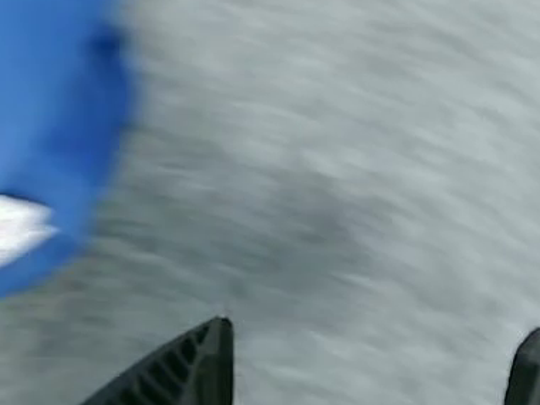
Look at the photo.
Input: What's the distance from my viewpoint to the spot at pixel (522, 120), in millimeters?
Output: 235 mm
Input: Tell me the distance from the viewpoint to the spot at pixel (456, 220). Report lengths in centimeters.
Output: 22.6 cm
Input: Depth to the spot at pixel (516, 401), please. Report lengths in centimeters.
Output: 10.7 cm
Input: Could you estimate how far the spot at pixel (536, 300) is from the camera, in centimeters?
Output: 21.0 cm
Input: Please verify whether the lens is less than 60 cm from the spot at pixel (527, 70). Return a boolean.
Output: true
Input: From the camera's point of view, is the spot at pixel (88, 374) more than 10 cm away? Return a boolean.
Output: true
